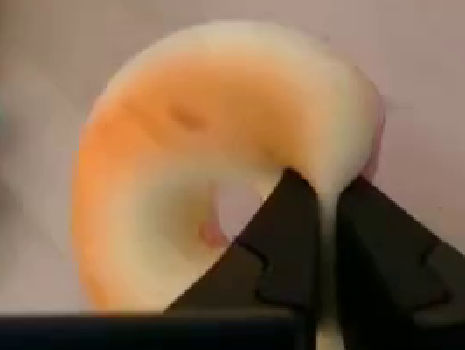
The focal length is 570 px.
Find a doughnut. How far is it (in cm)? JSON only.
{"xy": [236, 104], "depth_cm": 11.2}
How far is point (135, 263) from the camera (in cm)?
11.9
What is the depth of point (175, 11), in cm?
23.4
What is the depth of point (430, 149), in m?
0.192
